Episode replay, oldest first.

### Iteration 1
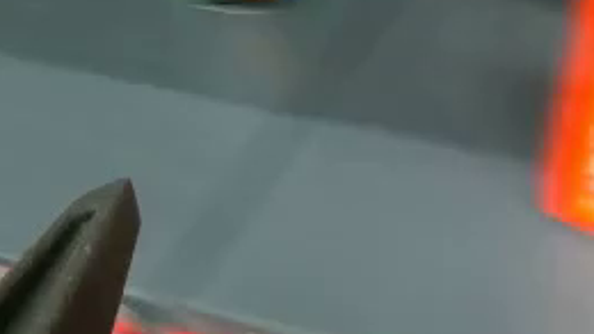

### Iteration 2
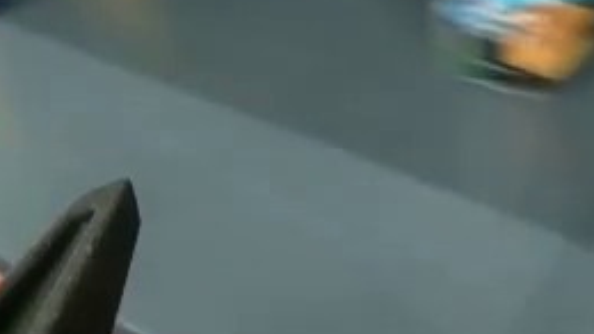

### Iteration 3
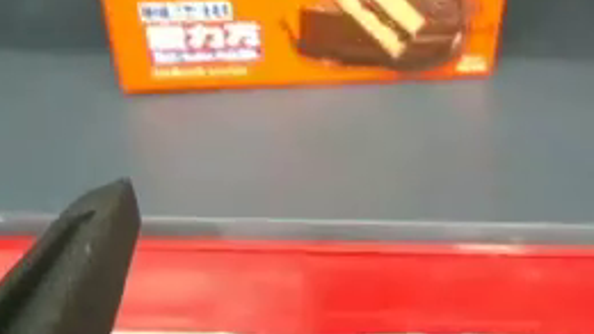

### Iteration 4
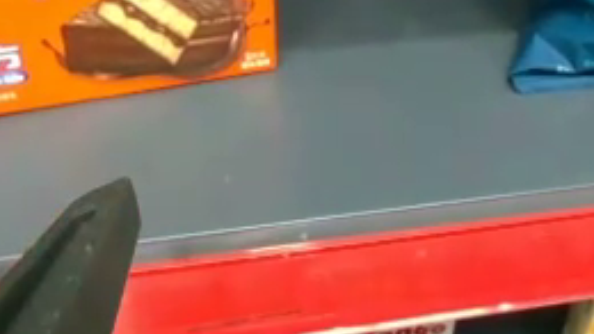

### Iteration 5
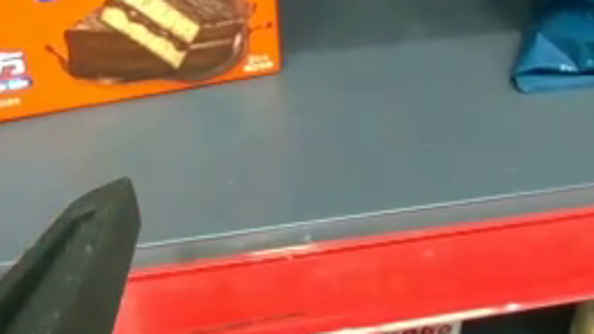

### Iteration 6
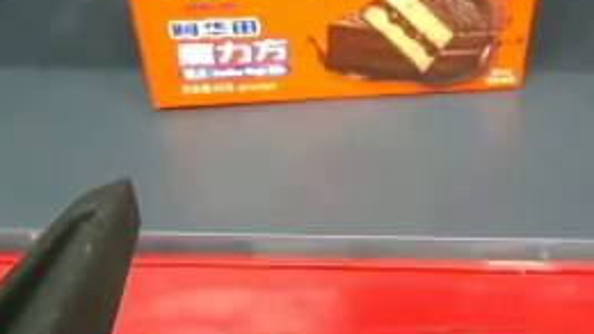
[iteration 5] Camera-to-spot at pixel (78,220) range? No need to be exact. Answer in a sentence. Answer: Seen from the camera, the spot at pixel (78,220) lies at a depth of 11 centimetres.
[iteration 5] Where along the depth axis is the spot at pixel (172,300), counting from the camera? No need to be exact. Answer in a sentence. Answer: Looking through the camera, the spot at pixel (172,300) is about 29 centimetres away.
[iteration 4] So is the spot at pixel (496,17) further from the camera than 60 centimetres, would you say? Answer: no
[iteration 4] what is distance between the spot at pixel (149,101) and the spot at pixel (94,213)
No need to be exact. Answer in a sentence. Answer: The straight-line distance between the spot at pixel (149,101) and the spot at pixel (94,213) is 26 centimetres.
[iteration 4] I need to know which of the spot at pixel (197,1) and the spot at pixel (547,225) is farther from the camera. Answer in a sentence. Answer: Out of the spot at pixel (197,1) and the spot at pixel (547,225), the one further from the camera is the spot at pixel (197,1).
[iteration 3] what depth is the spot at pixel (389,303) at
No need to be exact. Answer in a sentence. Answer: The camera depth at the spot at pixel (389,303) is 29 centimetres.
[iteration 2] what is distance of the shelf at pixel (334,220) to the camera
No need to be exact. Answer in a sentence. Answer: The estimated depth of the shelf at pixel (334,220) from the camera is 31 centimetres.
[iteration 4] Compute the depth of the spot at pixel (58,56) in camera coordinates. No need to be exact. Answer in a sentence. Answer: The distance between the lens and the spot at pixel (58,56) is 35 centimetres.
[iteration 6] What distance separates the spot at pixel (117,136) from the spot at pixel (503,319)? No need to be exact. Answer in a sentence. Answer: The direct distance between the spot at pixel (117,136) and the spot at pixel (503,319) works out to 19 centimetres.
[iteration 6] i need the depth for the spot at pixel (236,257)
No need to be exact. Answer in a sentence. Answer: Along the camera's viewing axis, the spot at pixel (236,257) is 30 centimetres out.
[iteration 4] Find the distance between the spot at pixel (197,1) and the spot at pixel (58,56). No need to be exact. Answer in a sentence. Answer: Measured in 3D, the distance from the spot at pixel (197,1) to the spot at pixel (58,56) is 7 centimetres.
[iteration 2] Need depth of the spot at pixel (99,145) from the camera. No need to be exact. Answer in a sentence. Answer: In camera coordinates, the spot at pixel (99,145) has a depth of 36 centimetres.
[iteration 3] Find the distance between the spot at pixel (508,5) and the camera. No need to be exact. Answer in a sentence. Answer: The spot at pixel (508,5) lies at roughly 44 centimetres from the camera.
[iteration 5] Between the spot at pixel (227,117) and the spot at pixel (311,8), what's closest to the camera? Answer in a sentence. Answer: Comparing the spot at pixel (227,117) with the spot at pixel (311,8), the nearer to the camera is the spot at pixel (227,117).
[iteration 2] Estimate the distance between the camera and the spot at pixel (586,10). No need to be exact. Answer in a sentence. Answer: The distance from the camera to the spot at pixel (586,10) is 36 centimetres.
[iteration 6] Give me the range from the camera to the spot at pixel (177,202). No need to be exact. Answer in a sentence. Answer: The depth of the spot at pixel (177,202) is 31 centimetres.
